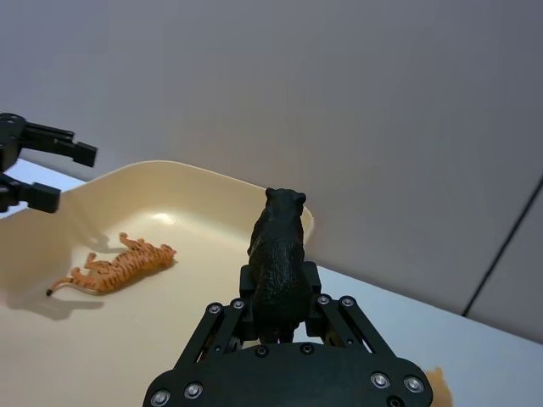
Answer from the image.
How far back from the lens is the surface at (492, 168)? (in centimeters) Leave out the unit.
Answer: 29.6
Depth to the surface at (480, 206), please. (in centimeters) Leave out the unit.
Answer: 31.4
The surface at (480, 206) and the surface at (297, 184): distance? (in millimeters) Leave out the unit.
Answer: 184
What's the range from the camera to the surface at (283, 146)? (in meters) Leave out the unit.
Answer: 0.369
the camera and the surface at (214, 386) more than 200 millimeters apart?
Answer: No.
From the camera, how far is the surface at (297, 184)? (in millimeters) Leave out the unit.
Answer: 384
